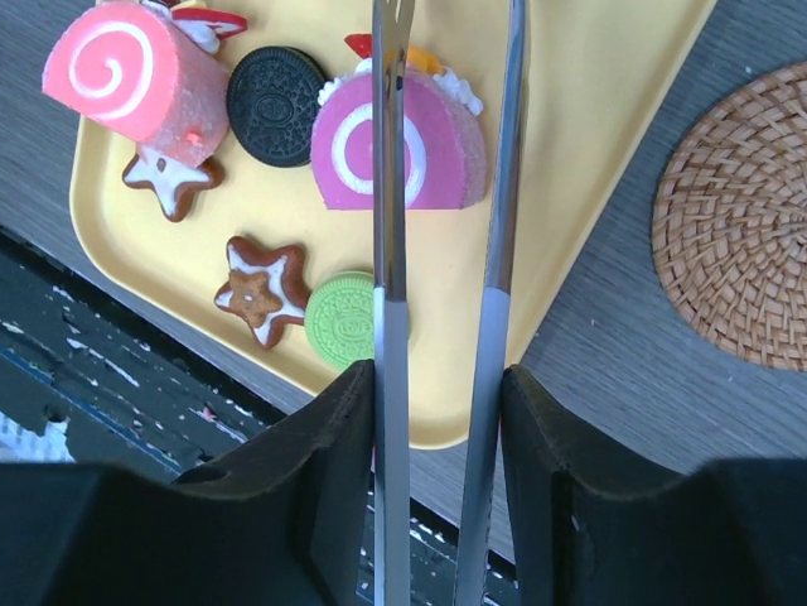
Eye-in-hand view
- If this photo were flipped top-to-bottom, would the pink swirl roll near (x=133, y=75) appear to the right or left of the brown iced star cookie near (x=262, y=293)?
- Left
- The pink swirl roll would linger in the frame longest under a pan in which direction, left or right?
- Left
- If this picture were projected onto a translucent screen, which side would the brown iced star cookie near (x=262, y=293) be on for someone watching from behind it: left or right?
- Right
